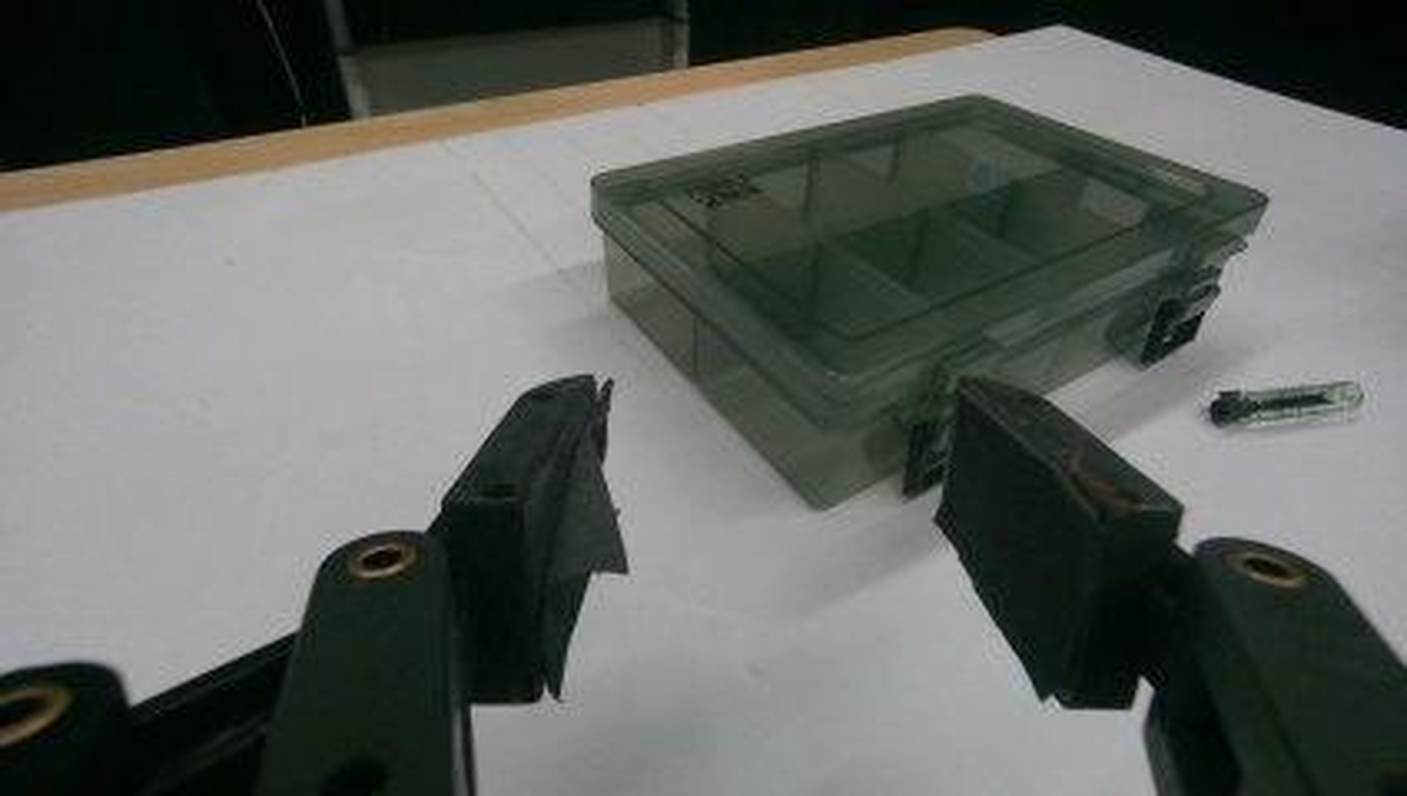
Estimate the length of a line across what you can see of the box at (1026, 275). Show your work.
True size ≈ 20.5 cm
Opposite edges: (663, 353), (1251, 228)
Size in the image = sqrt((1251 - 663)^2 + (353 - 228)^2) = 601 px
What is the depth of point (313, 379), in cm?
23.1
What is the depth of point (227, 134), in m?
1.465
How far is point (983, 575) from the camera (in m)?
0.089
